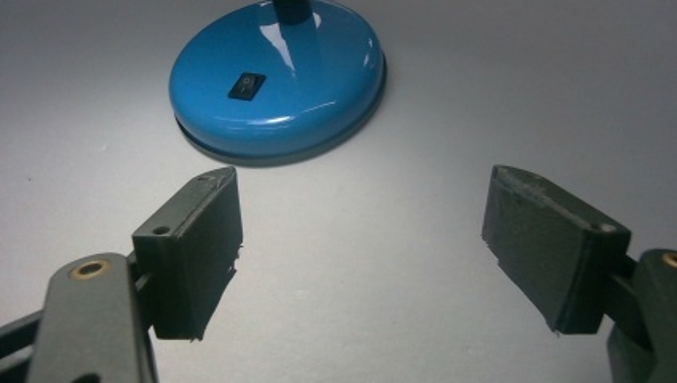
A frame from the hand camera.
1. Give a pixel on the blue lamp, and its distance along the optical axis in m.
(275,75), 0.20m
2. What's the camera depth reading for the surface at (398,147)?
~0.20m
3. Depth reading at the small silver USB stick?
I can't see the small silver USB stick here.
